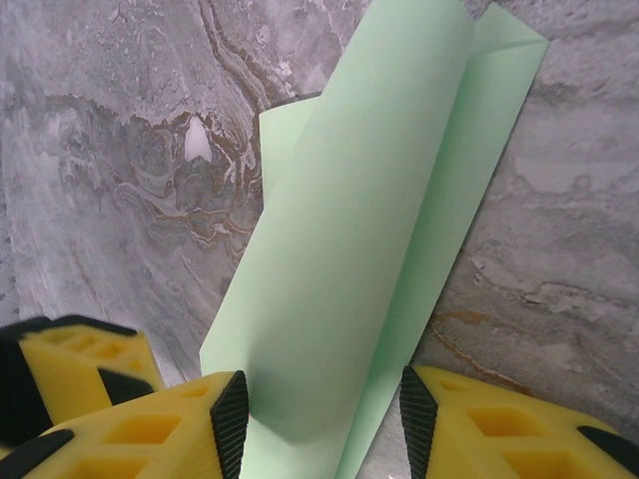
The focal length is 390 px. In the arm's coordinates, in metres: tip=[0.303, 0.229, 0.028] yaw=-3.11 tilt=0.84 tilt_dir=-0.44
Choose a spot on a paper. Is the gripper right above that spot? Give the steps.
Paper: pixel (379, 230)
Where the gripper would land: (325, 387)
Gap right in the picture ≈ 0.012 m
Gap up in the picture ≈ 0.038 m
Picture right, in the arm's axes = (cos(yaw), sin(yaw)) = (cos(-3.11), sin(-3.11)) = (-1.000, -0.032)
Picture up, in the arm's axes = (-sin(yaw), cos(yaw)) = (0.032, -1.000)
Move = gap right × picture right + gap up × picture up = 0.012 × (-1.000, -0.032) + 0.038 × (0.032, -1.000) = (-0.011, -0.038) m
New position = tip + move = (0.303, 0.229) + (-0.011, -0.038) = (0.292, 0.191) m
Distance to move = √((-0.011)² + (-0.038)²) = 0.040 m
Lined up (within 0.02 m)? 0.040 ≥ 0.02, so no
